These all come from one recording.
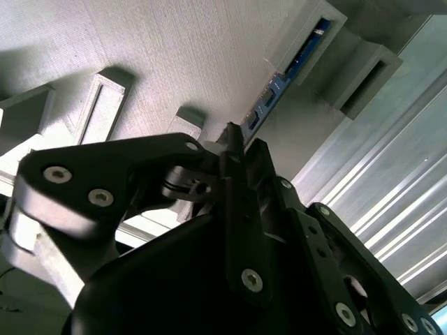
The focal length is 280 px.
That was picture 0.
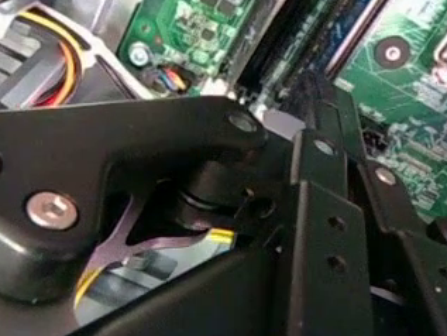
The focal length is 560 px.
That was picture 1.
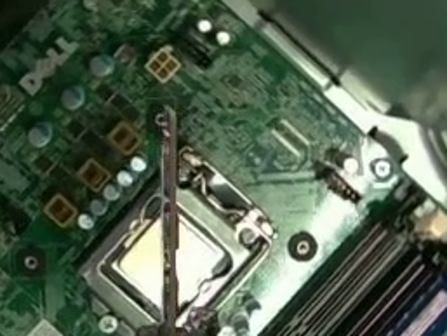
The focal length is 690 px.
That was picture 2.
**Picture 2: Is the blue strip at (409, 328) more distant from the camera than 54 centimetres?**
Nope

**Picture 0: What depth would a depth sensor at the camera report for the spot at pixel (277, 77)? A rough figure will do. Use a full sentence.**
Measured from the camera, the spot at pixel (277, 77) is 15 centimetres away.

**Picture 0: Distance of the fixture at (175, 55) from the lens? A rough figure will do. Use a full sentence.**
The fixture at (175, 55) appears at a camera distance of 15 centimetres.

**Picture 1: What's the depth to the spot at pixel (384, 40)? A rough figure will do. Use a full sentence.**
From the look of it, the spot at pixel (384, 40) is 18 centimetres from the camera.

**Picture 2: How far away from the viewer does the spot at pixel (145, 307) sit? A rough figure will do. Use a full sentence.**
The range from the camera to the spot at pixel (145, 307) is 27 centimetres.

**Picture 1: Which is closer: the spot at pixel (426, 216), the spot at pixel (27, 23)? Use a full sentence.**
The nearer to the camera, of the spot at pixel (426, 216) and the spot at pixel (27, 23), is the spot at pixel (27, 23).

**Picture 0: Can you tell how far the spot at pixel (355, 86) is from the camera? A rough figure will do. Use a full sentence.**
Along the camera's viewing axis, the spot at pixel (355, 86) is 14 centimetres out.

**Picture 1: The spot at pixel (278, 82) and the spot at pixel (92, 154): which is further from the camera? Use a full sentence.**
Seen from the camera, of the spot at pixel (278, 82) and the spot at pixel (92, 154) the further one is the spot at pixel (278, 82).

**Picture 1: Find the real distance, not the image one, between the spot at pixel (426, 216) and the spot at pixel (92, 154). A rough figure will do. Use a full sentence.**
distance from the spot at pixel (426, 216) to the spot at pixel (92, 154) is roughly 16 centimetres

